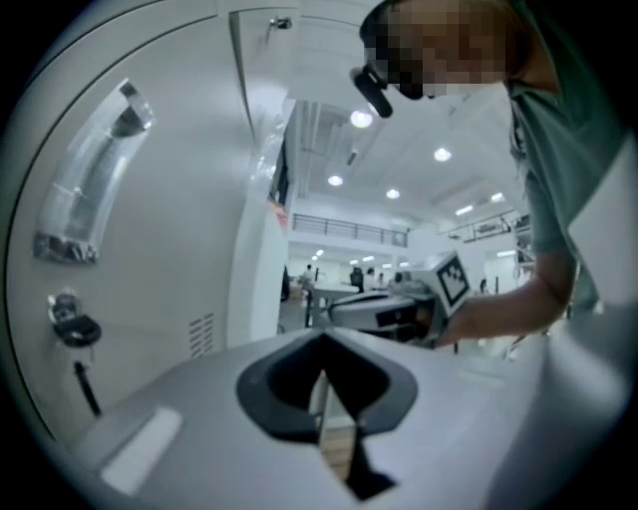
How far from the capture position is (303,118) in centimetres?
298.3

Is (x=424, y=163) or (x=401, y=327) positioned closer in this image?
(x=401, y=327)

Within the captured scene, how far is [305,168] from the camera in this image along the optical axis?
4.811 meters

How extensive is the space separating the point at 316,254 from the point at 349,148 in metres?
4.115

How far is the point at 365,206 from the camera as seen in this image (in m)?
6.617

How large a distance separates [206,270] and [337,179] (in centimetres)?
608.1

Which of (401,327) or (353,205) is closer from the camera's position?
(401,327)

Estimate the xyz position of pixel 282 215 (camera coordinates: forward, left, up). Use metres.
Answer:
(0.699, 0.183, 0.191)

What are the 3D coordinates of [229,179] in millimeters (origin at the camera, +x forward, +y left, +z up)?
(202, 144, 120)

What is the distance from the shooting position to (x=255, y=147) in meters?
0.269

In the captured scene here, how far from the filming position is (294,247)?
6.107 m

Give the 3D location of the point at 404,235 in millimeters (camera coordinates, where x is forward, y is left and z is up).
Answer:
(6600, -3982, 941)

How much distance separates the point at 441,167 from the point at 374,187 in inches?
102.27

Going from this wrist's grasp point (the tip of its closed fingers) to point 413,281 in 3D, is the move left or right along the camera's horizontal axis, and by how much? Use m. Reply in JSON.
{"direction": "right", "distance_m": 0.124}

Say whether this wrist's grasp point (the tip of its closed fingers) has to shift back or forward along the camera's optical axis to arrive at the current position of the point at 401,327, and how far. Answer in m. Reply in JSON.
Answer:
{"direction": "forward", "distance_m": 0.049}

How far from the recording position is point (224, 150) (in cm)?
16.5

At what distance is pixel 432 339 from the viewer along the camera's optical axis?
0.500 ft

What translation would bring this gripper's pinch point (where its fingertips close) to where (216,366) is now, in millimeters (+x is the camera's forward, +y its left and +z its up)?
(-62, 52, 6)

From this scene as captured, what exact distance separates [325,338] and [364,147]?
17.166 ft

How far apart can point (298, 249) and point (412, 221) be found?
18.374 ft

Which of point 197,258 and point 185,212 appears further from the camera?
point 197,258

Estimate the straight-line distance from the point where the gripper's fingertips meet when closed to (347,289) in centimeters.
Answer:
122.9

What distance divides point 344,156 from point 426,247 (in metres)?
5.023

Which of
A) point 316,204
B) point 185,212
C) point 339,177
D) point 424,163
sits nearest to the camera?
point 185,212

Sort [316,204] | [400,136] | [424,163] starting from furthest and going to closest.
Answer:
[316,204]
[424,163]
[400,136]

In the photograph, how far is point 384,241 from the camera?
668.5cm

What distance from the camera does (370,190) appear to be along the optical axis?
5.811m
